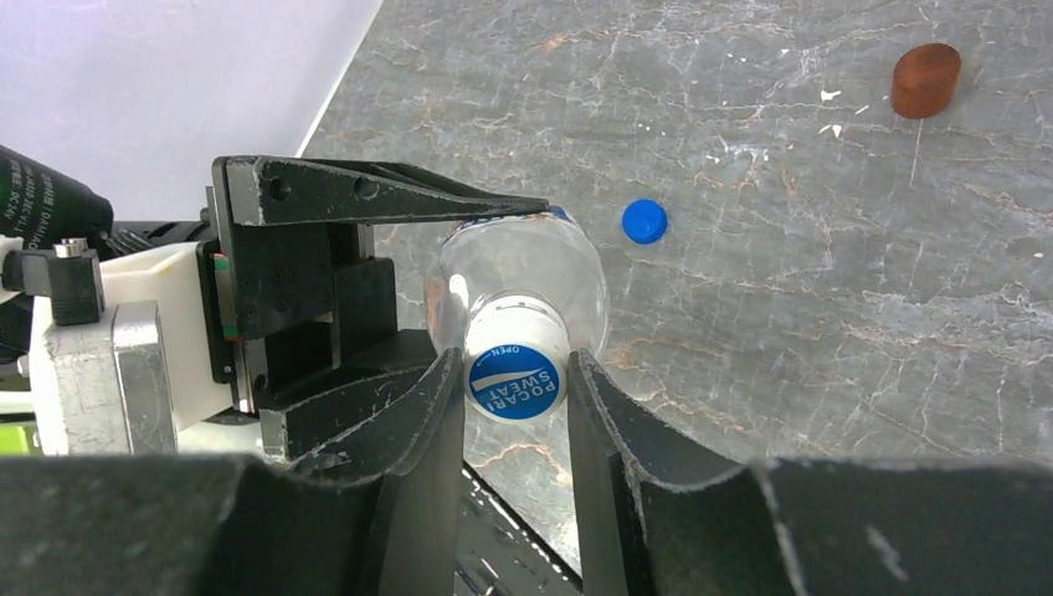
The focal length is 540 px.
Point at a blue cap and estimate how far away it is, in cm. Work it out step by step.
Position in the image: (645, 220)
Endpoints: (628, 205), (660, 237)
Size in pixels = √((660 − 628)² + (237 − 205)²) = 45 px
Real size ≈ 3.2 cm
Depth = focal length × real size / size in pixels = 540 × 3.2 / 45 = 38.4 cm
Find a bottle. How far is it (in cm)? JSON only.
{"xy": [517, 303], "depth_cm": 15.7}
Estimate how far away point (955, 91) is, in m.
0.301
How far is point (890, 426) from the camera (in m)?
0.284
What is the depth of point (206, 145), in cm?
63.1
